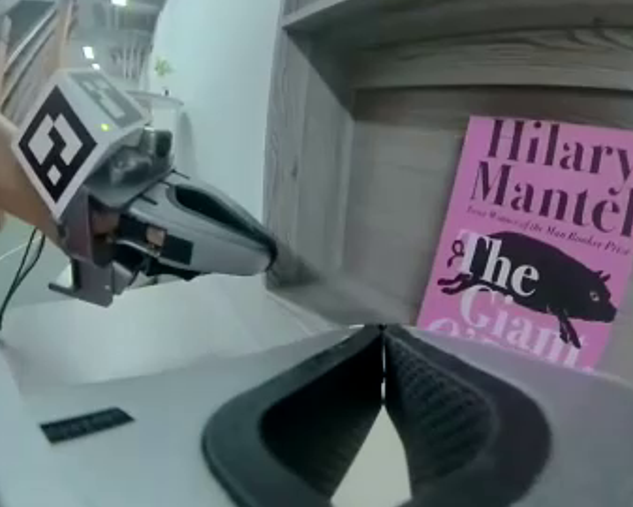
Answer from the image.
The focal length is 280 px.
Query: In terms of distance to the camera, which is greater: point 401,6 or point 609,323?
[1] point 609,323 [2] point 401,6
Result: 2
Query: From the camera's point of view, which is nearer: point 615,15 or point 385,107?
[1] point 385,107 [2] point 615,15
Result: 2
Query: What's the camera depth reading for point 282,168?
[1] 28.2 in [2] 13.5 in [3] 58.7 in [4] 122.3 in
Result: 2
